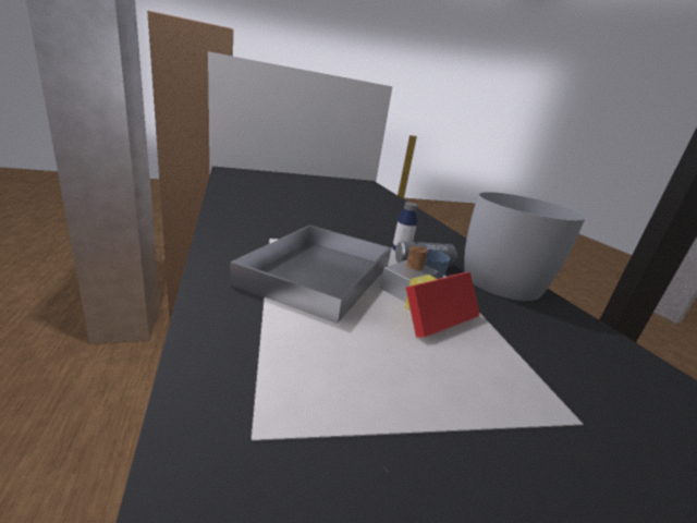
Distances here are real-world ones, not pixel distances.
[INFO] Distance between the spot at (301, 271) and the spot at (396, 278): 18.7 centimeters
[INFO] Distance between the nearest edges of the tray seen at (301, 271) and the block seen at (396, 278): 1.9 centimeters
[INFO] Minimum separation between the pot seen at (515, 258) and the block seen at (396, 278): 11.4 centimeters
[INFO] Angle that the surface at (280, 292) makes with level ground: 90°
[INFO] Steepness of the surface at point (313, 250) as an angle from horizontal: 1°
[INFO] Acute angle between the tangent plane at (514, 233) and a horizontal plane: 89°
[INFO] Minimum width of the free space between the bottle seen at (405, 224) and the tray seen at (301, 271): 9.9 centimeters
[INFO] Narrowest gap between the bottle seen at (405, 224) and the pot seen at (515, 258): 12.3 centimeters
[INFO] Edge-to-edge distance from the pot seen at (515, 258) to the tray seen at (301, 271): 16.8 centimeters
